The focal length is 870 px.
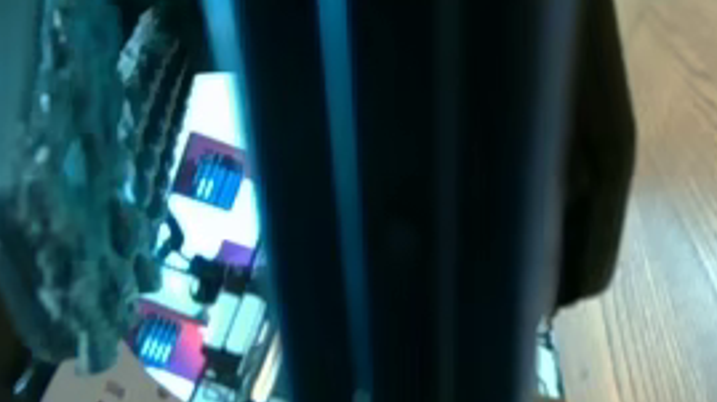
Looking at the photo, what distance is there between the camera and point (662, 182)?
621mm

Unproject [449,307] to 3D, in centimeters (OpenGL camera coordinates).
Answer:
(0.6, -0.7, -5.6)

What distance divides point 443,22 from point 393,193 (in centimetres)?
1.1

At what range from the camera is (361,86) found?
0.161 feet

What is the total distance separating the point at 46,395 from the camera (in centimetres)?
32.6

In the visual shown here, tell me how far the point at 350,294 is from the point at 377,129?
12 millimetres

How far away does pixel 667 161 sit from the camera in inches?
24.51

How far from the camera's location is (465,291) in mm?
55

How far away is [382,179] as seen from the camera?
52mm

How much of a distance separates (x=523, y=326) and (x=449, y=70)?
0.061 feet

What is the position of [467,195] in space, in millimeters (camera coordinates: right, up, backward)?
(7, 0, -52)

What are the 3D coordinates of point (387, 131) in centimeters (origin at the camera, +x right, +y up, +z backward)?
(0.2, 0.4, -5.0)

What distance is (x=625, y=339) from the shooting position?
59.7 cm

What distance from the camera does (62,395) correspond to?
0.33m

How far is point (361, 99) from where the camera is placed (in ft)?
0.16
